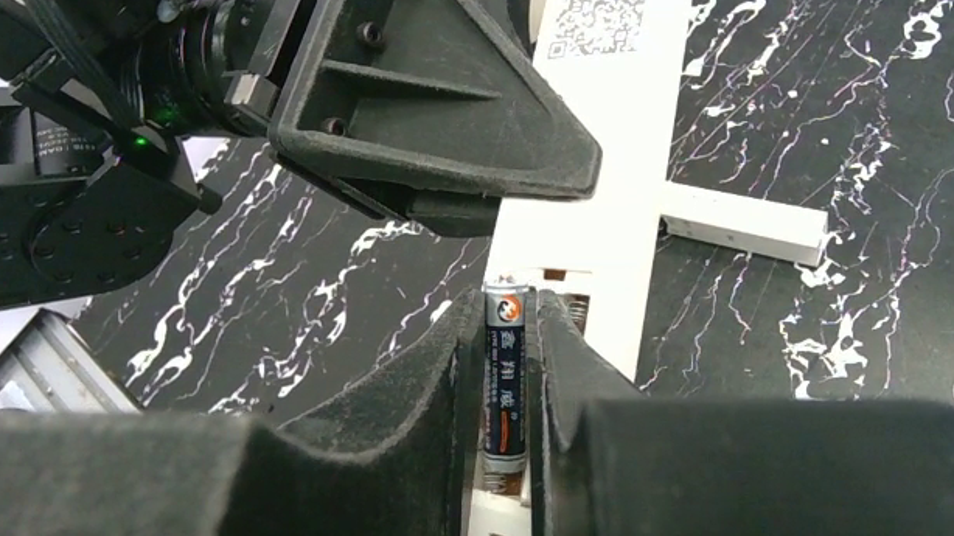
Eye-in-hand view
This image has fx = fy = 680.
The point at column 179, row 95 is 28 cm above the work surface.
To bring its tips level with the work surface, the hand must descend 28 cm.
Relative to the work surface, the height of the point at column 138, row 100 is 28 cm.
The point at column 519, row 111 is 28 cm above the work surface.
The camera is 40 cm above the work surface.
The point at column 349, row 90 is 29 cm above the work surface.
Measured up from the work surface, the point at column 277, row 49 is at 30 cm.
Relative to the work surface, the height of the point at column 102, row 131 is 28 cm.
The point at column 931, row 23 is 0 cm above the work surface.
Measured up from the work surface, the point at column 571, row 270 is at 27 cm.
